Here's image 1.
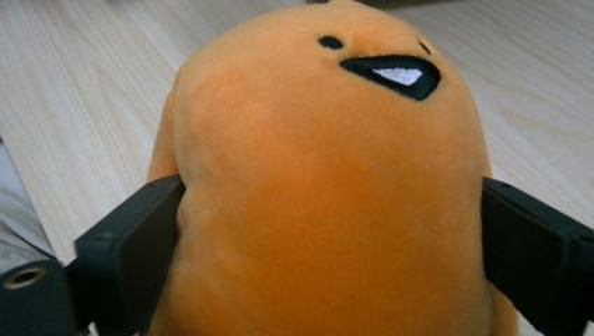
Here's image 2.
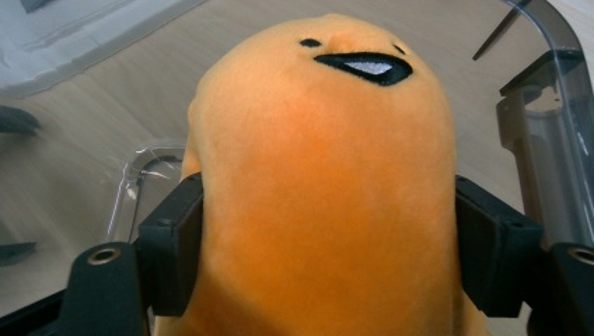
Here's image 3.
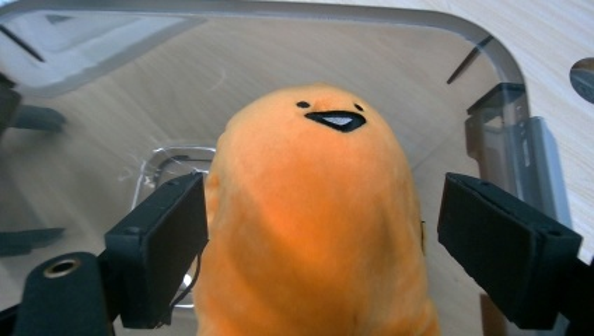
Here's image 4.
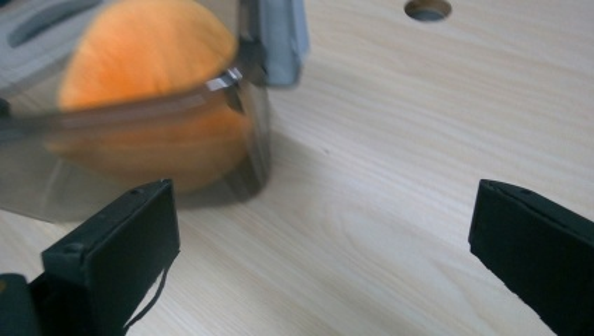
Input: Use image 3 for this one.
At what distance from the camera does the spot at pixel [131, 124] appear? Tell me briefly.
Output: It's roughly 10.4 inches from the lens.
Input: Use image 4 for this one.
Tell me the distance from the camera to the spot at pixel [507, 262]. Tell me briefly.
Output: Approximately 2.9 inches.
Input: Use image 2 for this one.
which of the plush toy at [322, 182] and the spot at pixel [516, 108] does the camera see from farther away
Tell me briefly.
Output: My answer is the spot at pixel [516, 108].
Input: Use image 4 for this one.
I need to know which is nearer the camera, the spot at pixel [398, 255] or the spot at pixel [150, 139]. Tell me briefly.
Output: The spot at pixel [150, 139] is closest.
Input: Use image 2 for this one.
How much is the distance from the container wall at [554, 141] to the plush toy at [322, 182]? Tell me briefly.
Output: Close to 2.9 inches.
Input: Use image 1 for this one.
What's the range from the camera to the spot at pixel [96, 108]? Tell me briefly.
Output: It's about 7.4 inches away.
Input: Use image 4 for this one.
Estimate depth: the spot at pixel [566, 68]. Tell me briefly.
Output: Depth: 10.6 inches.
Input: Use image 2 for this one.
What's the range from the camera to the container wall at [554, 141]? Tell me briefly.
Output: I'd say 3.6 inches.
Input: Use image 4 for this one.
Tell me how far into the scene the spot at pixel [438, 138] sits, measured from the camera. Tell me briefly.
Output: Maybe 9.8 inches.
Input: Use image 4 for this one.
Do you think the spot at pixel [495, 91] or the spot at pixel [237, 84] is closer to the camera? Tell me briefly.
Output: The nearer one is the spot at pixel [237, 84].
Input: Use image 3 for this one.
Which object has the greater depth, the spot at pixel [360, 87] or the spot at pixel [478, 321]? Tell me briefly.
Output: The spot at pixel [360, 87] is the farther one.
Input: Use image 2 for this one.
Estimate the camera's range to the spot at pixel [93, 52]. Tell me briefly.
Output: About 10.3 inches from the camera.
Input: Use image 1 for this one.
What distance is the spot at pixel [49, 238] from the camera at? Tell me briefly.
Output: Roughly 6.2 inches.
